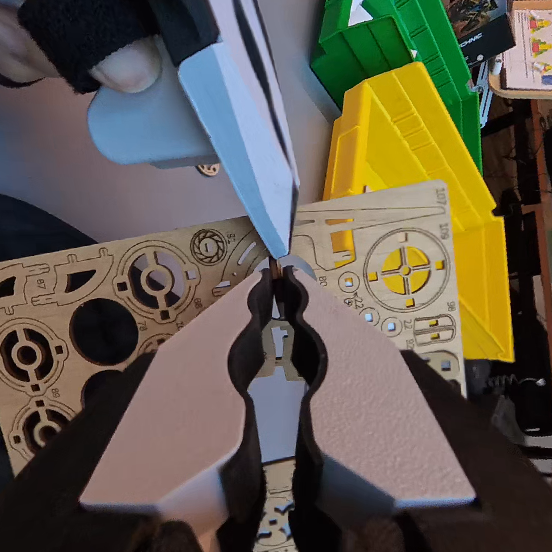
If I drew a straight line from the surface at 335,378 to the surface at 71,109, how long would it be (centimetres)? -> 22.6 centimetres
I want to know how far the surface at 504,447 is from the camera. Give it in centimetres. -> 7.0 centimetres
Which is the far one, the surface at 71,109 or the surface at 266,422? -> the surface at 266,422
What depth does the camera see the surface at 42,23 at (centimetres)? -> 11.7 centimetres
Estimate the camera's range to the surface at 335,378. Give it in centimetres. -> 8.6 centimetres
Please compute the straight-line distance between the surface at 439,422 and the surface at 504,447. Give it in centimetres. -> 1.1 centimetres
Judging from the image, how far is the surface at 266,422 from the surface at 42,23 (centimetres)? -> 25.7 centimetres
